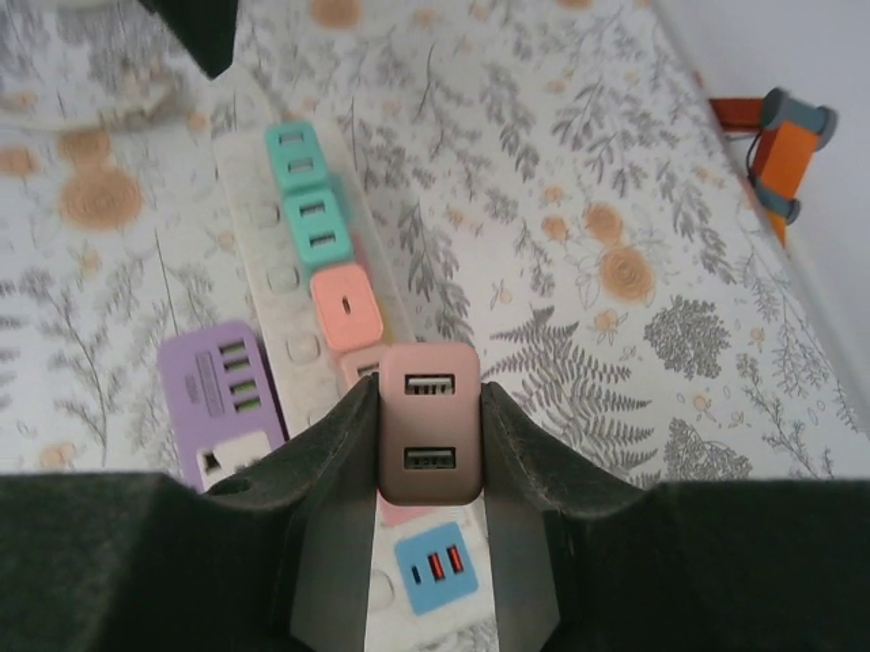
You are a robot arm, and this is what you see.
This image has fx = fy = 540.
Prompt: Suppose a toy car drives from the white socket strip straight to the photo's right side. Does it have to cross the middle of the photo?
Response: Yes

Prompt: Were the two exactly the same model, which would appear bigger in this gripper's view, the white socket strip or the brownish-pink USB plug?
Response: The brownish-pink USB plug

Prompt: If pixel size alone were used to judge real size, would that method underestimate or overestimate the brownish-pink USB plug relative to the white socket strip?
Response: Overestimate

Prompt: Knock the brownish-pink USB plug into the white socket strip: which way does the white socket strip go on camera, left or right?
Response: Left

